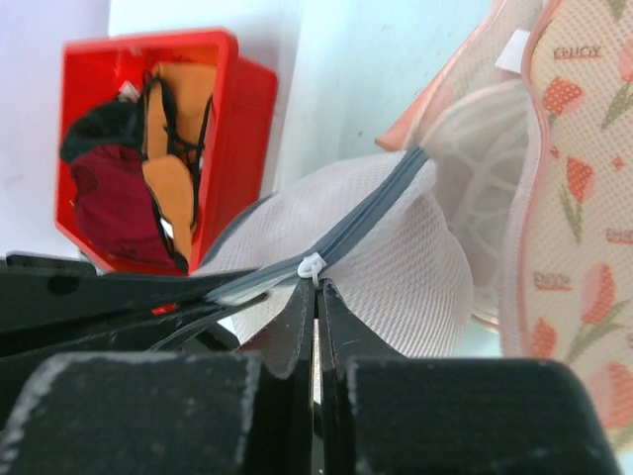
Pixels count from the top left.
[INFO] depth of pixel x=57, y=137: 68.4 centimetres
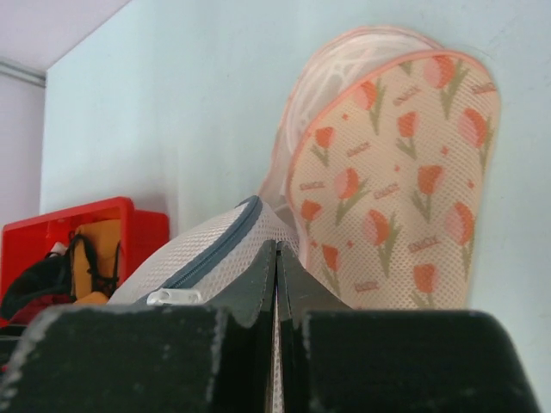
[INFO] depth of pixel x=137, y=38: 58.7 centimetres
